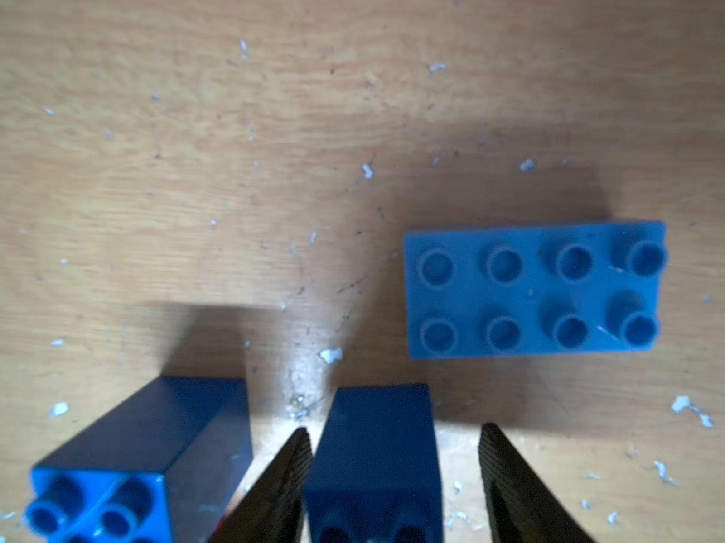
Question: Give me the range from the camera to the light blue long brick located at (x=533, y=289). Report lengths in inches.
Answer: 2.9

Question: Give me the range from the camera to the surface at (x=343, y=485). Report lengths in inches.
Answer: 2.6

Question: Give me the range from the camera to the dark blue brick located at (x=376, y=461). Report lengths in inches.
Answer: 2.9

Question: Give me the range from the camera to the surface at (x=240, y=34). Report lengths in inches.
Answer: 3.4

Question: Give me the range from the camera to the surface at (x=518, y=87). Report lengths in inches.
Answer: 3.2

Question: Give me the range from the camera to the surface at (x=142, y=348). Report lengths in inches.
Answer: 4.4

